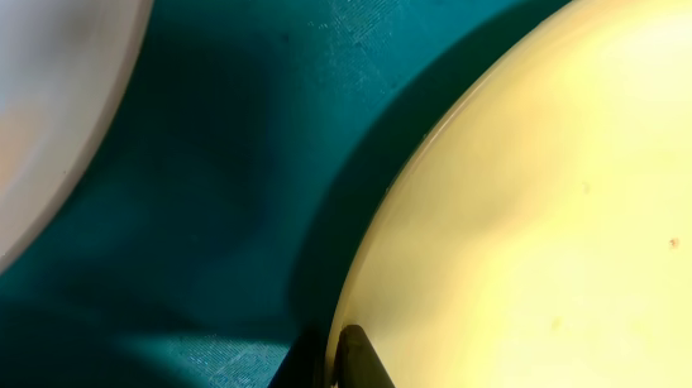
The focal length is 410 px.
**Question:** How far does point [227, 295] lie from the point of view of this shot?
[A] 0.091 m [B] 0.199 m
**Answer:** [A]

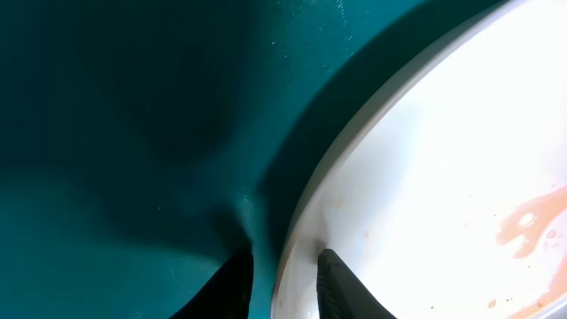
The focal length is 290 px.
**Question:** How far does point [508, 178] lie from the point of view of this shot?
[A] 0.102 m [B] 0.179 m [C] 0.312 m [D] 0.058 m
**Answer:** [A]

